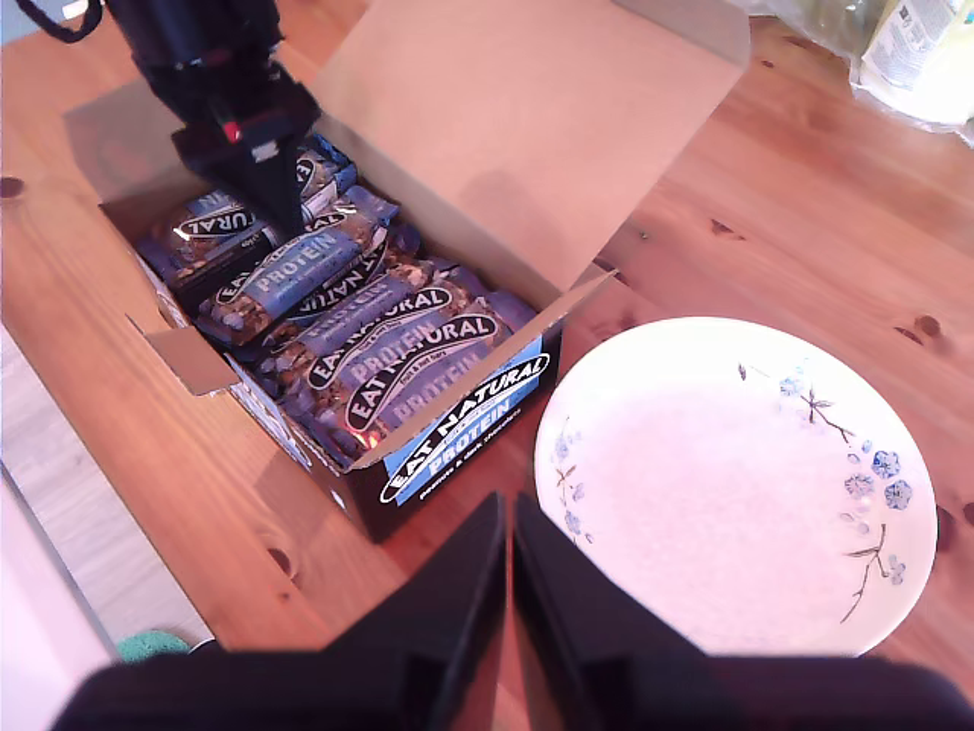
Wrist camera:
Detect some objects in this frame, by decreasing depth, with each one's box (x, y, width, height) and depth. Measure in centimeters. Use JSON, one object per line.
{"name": "clear plastic bag", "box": [729, 0, 245, 146], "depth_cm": 52.2}
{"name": "protein bar", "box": [196, 230, 166, 116], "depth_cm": 39.4}
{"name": "open cardboard box", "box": [79, 0, 670, 541], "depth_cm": 37.9}
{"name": "white floral plate", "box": [536, 318, 400, 337], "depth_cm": 37.2}

